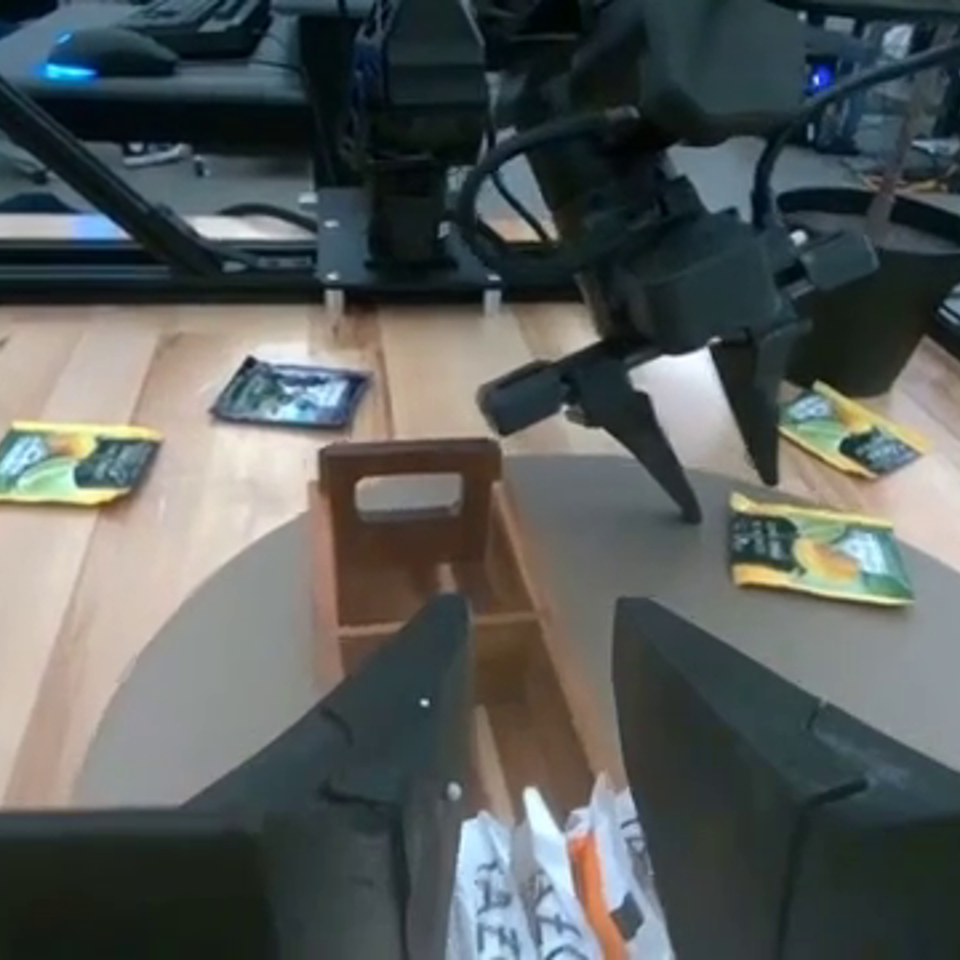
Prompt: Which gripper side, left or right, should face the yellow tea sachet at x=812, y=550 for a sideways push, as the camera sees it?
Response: right

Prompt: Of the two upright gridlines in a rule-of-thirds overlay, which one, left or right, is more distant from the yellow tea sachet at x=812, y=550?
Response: left

